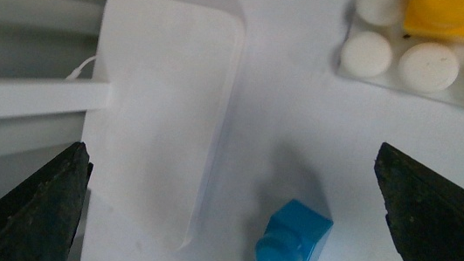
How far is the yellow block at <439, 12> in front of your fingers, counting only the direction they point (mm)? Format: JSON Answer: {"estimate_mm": 65}
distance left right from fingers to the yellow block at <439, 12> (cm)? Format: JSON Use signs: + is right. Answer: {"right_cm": 9.5}
